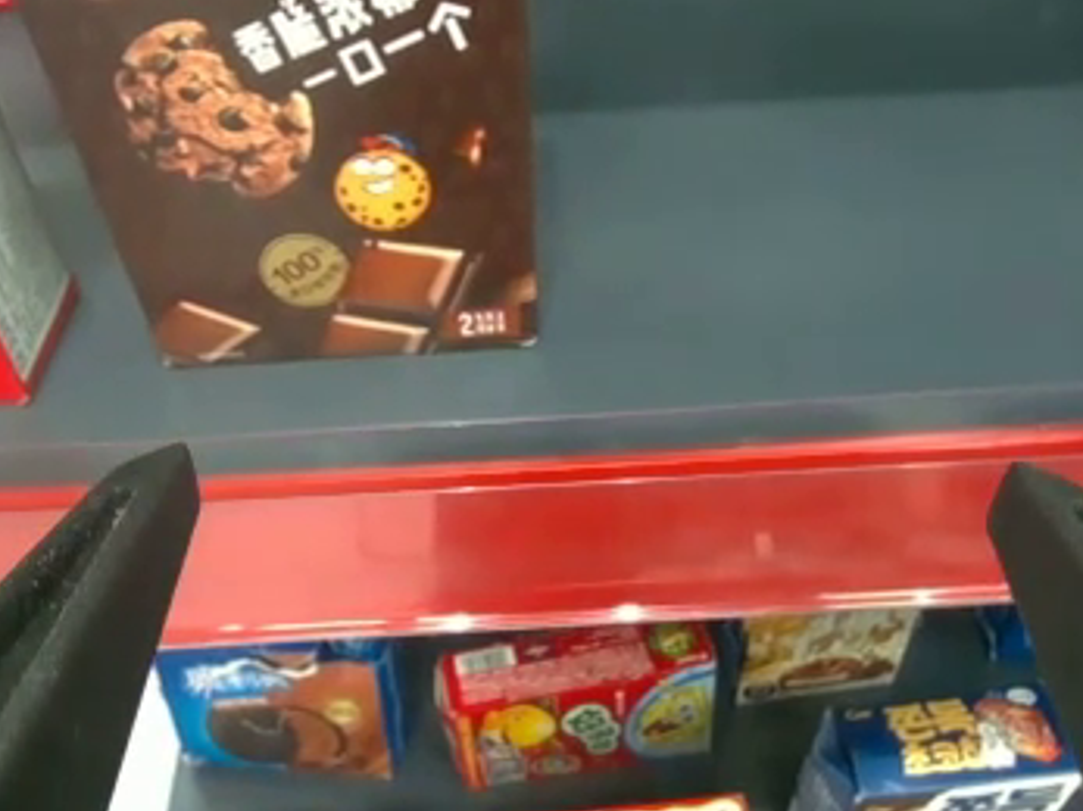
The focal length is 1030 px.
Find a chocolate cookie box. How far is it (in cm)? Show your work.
Location: (294, 104)
Edges: (88, 169), (532, 169)
Apparent size = 532 − 88 = 444 px
Actual size ≈ 8.3 cm
Distance from the camera = focal length × actual size ÷ apparent size = 1030 × 8.3 ÷ 444 = 19.3 cm
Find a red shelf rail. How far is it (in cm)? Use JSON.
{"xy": [426, 550], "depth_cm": 21.6}
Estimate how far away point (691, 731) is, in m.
0.546
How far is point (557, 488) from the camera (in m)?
0.212
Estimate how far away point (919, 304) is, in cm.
23.9
